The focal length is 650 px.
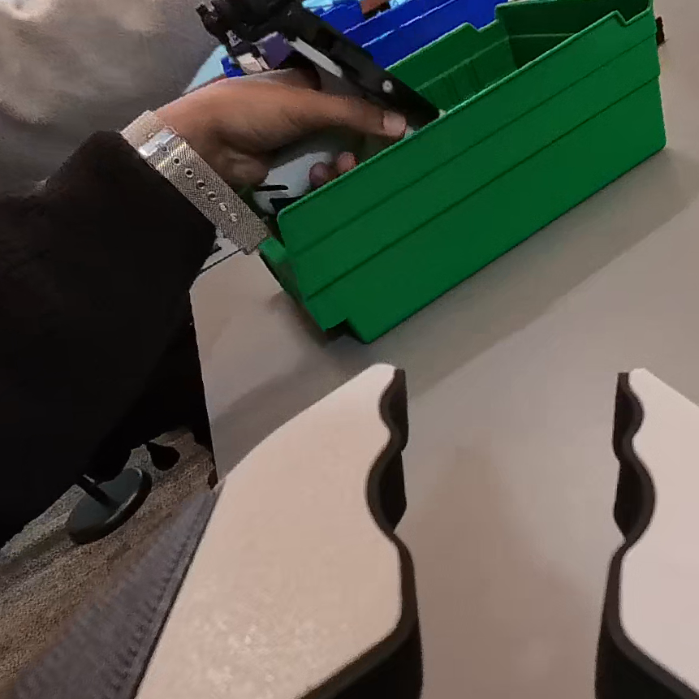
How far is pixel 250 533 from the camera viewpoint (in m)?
0.09

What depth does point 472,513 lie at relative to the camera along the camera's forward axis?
27.5 centimetres

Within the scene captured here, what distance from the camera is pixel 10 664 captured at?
5.443 feet

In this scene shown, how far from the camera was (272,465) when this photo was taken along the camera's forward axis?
103 millimetres

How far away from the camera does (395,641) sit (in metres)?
0.07

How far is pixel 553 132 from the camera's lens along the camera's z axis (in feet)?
1.37

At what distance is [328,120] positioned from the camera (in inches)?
17.59

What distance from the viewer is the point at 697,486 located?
3.32 inches

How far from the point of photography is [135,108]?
33.48 inches
